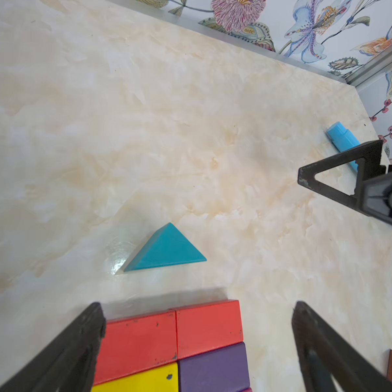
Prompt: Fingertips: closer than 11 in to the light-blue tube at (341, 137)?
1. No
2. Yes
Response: 1. No

